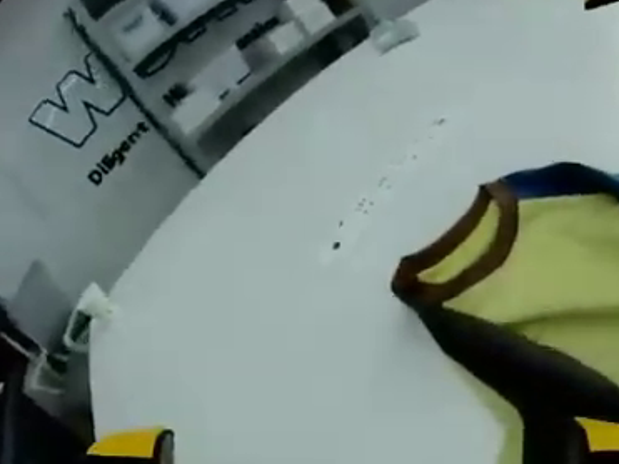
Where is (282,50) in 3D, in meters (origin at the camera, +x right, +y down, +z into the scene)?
(-0.212, -1.155, 2.066)

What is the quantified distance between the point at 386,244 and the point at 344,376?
13.8 centimetres

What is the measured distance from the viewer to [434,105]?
0.486 meters

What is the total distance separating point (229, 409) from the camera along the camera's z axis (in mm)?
323

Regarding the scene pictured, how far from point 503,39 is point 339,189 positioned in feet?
1.509

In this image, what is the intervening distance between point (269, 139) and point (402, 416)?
0.670 metres

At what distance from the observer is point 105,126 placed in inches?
80.35

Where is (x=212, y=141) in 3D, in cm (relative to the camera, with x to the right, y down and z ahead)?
(-69.1, -63.7, 237.7)

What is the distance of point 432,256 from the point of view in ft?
0.943

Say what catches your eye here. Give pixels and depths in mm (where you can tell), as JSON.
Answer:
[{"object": "shelving", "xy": [234, 19], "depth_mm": 2290}, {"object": "wall lettering", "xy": [84, 119]}]

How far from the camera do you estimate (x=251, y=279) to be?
44.6cm

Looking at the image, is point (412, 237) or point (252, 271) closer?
point (412, 237)

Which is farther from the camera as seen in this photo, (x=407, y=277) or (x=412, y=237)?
(x=412, y=237)

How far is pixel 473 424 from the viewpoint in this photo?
0.188 metres

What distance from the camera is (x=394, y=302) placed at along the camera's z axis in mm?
294

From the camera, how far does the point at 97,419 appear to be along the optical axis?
47.6cm

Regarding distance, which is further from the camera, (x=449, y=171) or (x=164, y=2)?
(x=164, y=2)

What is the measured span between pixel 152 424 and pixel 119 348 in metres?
0.250
